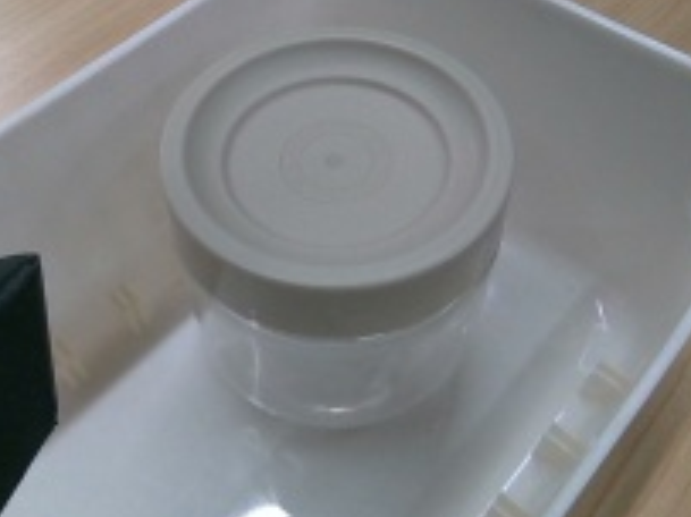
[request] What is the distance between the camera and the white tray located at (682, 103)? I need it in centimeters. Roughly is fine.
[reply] I'd say 18 cm.
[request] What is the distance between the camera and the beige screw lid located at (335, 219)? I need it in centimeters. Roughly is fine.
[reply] I'd say 16 cm.
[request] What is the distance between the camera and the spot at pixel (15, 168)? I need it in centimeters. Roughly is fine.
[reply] I'd say 17 cm.
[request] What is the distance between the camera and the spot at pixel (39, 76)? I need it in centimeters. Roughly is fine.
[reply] I'd say 31 cm.
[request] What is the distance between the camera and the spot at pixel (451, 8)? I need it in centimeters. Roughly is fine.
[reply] I'd say 21 cm.
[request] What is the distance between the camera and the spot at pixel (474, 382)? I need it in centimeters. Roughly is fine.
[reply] I'd say 23 cm.
